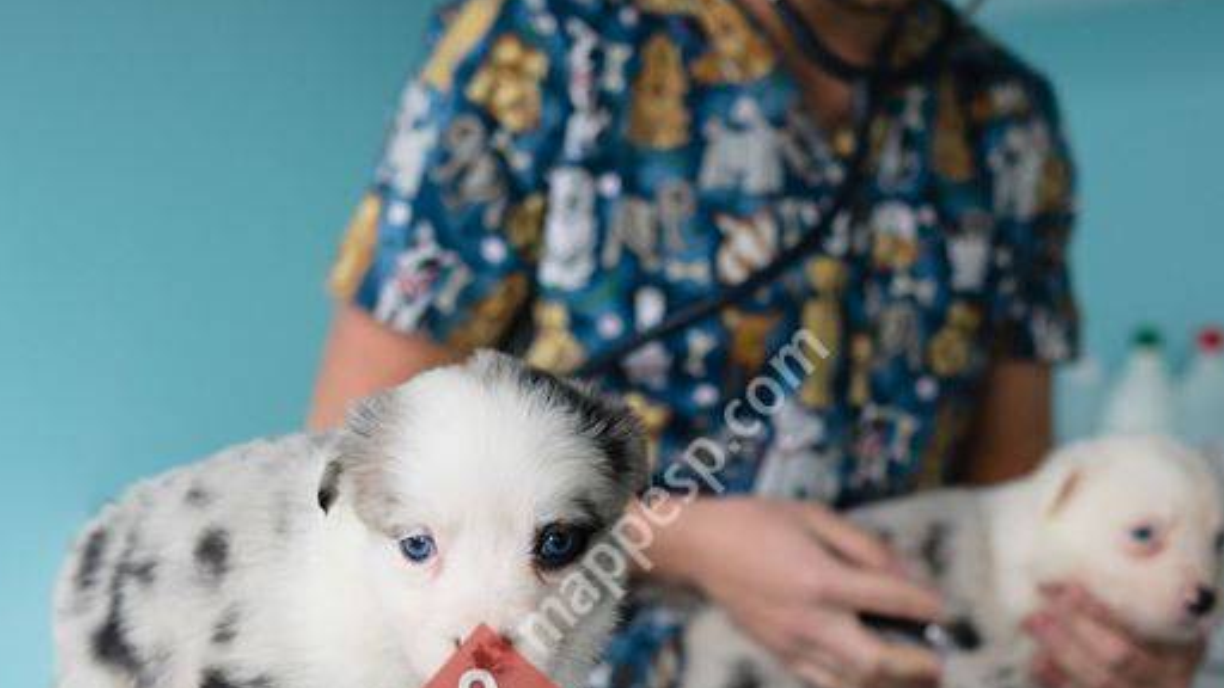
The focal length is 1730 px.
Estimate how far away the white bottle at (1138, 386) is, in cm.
270.3
